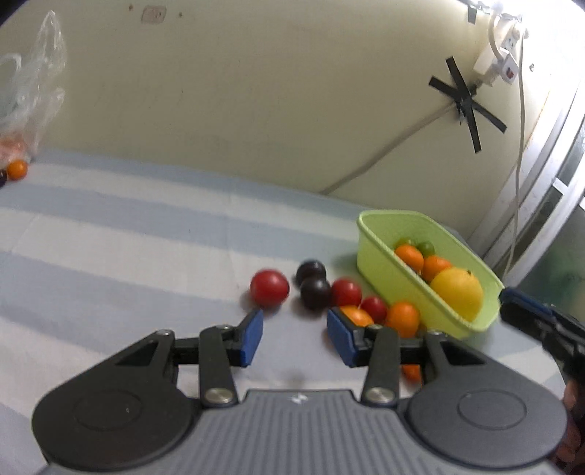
[request] Reply with right or left: which side of the red tomato seen at (269, 286) is the orange seen at (411, 256) on in the image?
[reply] right
[request] Measured from the camera's view, what's the offset of the green basket seen at (395, 281) from the dark round fruit seen at (315, 291) in left/right, up/down and forward/back? Measure in centimeters. Positive means right and up and forward.
[reply] (7.6, 0.4, 2.7)
[request] Quick check: is the red tomato seen at (269, 286) narrow enough for fingers that open to 6 cm?
[reply] Yes.
